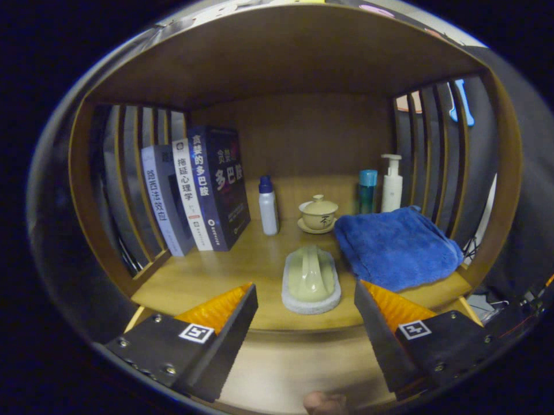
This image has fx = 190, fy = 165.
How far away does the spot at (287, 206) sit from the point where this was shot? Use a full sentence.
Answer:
The range from the camera to the spot at (287, 206) is 48.4 cm.
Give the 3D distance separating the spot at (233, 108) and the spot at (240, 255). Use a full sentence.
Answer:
Going straight from the spot at (233, 108) to the spot at (240, 255) covers 39.5 cm.
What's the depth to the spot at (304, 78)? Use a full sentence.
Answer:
The z-distance from the camera to the spot at (304, 78) is 28.5 cm.
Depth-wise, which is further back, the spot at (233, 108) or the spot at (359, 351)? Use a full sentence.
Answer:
Between the spot at (233, 108) and the spot at (359, 351), the one lying at greater depth is the spot at (233, 108).
